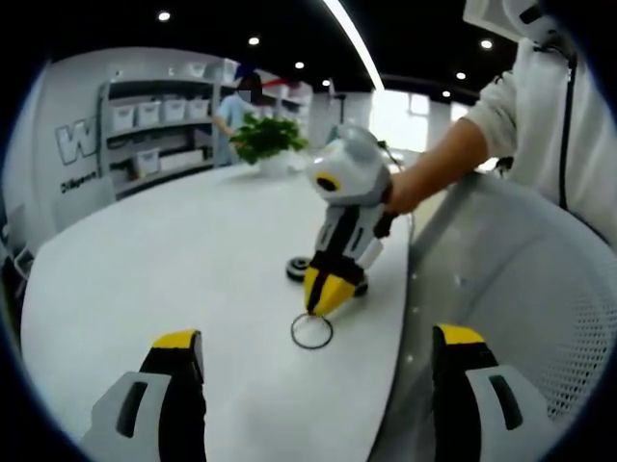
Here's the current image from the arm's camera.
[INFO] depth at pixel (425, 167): 23.8 cm
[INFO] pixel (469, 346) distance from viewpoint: 6.6 cm
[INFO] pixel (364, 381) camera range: 14.8 cm
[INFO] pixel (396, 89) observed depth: 385.8 cm
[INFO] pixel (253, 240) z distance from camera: 37.4 cm
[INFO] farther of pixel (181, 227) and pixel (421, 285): pixel (181, 227)
